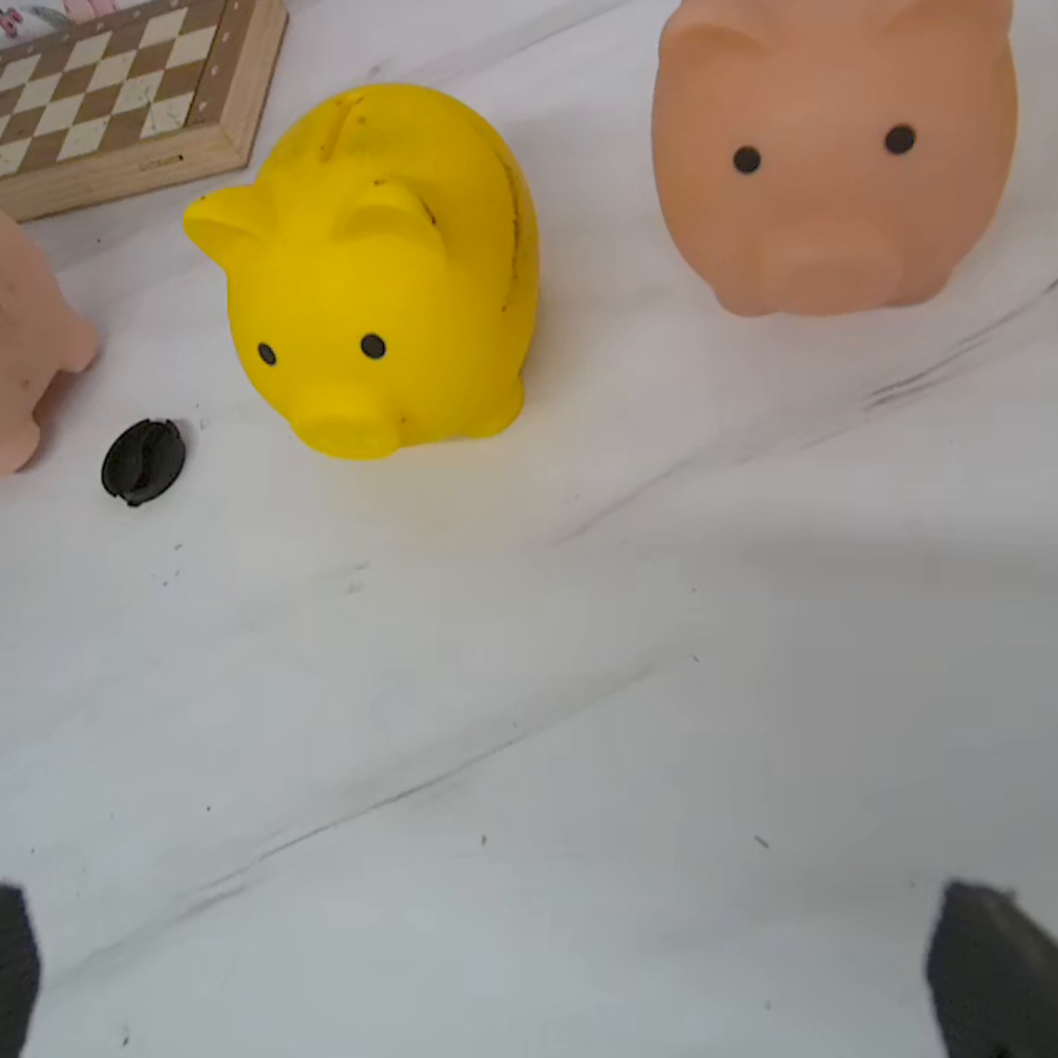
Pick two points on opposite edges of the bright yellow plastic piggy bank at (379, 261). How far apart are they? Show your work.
True size: about 10.5 cm
Edges: (315, 109), (453, 437)
Apparent size = sqrt((453 - 315)^2 + (437 - 109)^2) = 356 px
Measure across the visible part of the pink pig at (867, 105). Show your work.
True size: about 9.2 cm
Edges: (653, 105), (1015, 105)
Apparent size = 1015 - 653 = 362 px
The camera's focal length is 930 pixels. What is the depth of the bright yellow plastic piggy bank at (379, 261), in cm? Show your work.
Depth = focal length * true size / apparent size = 930 * 10.5 / 356 = 27.4 cm
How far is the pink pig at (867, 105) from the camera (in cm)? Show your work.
Depth = focal length * true size / apparent size = 930 * 9.2 / 362 = 23.6 cm
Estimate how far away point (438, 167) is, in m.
0.273
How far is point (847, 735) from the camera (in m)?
0.242
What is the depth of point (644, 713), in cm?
26.3
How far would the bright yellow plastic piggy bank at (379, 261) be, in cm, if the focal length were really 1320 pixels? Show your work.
Depth = focal length * true size / apparent size = 1320 * 10.5 / 356 = 38.9 cm
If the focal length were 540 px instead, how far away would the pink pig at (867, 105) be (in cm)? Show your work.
Depth = focal length * true size / apparent size = 540 * 9.2 / 362 = 13.7 cm
